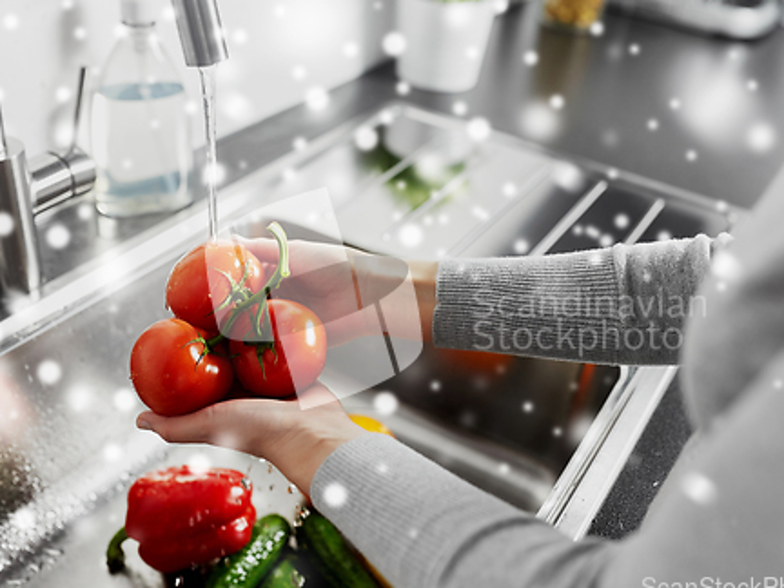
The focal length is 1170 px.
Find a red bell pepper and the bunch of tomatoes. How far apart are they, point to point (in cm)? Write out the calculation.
Red bell pepper: pixel (186, 518), depth: about 84.9 cm
Bunch of tomatoes: pixel (227, 333), depth: about 83.0 cm
Gap in the image plane: about 13.8 cm
Depth gap = 84.9 - 83.0 = 1.9 cm
Straight-line distance = sqrt(gap in the image plane^2 + depth gap^2) = sqrt(13.8^2 + 1.9^2) = 13.9 cm
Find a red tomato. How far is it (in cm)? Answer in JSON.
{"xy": [176, 369], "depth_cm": 79.1}
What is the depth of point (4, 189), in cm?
88.2
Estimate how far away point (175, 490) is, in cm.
86.4
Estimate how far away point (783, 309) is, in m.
0.581
